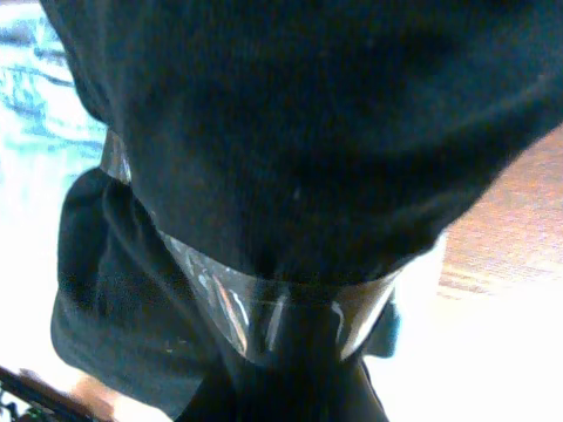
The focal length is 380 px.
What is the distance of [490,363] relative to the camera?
327 mm

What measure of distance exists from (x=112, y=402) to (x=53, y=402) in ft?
0.41

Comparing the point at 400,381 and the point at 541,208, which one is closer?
the point at 541,208

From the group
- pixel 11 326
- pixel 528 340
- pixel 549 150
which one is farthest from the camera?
pixel 11 326

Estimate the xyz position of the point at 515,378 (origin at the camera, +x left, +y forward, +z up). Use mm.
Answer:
(-192, 321, -137)

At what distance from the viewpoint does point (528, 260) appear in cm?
30.5

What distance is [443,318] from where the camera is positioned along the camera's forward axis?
0.33 m

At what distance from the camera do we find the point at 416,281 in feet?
1.11

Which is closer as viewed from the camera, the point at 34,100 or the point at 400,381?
the point at 34,100

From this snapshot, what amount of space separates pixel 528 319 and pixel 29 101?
45.5 cm

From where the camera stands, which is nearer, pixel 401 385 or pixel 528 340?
pixel 528 340

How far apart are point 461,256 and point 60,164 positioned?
1.161 feet

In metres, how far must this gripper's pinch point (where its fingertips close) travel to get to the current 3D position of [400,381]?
0.31

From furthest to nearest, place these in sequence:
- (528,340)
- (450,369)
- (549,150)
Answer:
(450,369)
(528,340)
(549,150)

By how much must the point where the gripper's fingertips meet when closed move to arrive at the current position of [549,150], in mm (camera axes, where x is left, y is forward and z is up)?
(-202, 194, 79)

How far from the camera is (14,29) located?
0.30 meters

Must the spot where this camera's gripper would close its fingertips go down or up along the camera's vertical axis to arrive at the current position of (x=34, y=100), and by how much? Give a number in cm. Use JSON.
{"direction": "up", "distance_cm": 13.2}

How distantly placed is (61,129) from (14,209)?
0.302 ft

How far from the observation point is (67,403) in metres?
0.55

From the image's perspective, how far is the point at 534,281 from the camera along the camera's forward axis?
1.002ft

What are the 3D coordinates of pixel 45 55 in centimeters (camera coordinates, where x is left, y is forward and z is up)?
(19.6, 30.1, 12.9)

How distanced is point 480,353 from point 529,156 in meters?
0.17

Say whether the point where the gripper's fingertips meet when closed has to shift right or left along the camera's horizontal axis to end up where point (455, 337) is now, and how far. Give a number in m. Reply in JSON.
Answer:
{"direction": "right", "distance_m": 0.154}

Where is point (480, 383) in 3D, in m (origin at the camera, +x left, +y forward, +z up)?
(-0.169, 0.332, -0.148)

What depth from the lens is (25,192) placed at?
336mm

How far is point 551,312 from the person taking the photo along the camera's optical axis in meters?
0.30

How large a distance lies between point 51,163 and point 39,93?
6.1 centimetres
